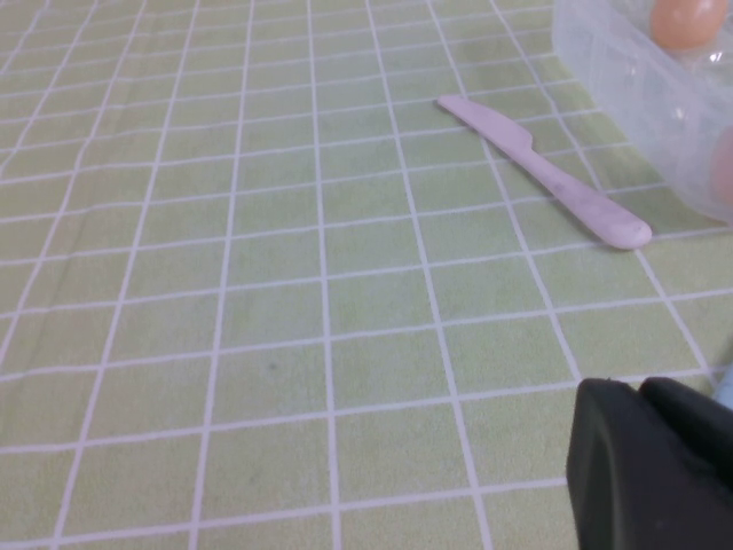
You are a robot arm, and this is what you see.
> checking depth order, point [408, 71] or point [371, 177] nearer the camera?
When point [408, 71] and point [371, 177] are compared by distance to the camera, the closer is point [371, 177].
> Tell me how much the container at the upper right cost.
I can't tell what the container cost from the photo.
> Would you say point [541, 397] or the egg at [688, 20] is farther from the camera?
Between point [541, 397] and the egg at [688, 20], the object deeper in the scene is the egg at [688, 20].
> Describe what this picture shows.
A pink knife lies on a green surface with a pale grid pattern, next to a whitish container holding rounded orange and pinkish items, with a dark gripper part at the lower right.
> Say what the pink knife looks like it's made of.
The pink knife looks like it's made of plastic.
